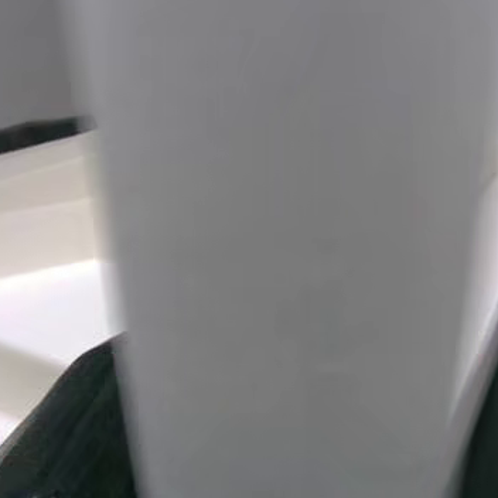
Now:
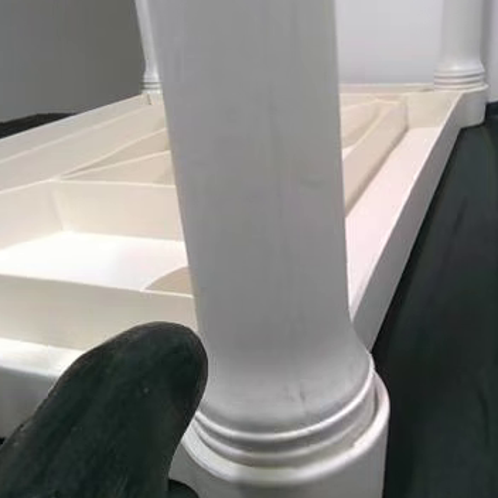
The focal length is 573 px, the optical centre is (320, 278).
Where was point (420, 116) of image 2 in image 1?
out of view
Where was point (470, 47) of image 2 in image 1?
out of view
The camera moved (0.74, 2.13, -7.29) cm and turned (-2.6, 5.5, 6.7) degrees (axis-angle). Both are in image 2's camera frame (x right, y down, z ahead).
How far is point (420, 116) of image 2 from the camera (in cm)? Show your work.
Match in image 1: out of view, so can't triangulate
Depth by eye ≈ 56.5 cm
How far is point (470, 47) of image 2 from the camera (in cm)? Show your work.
Match in image 1: out of view, so can't triangulate
Depth by eye ≈ 54.7 cm
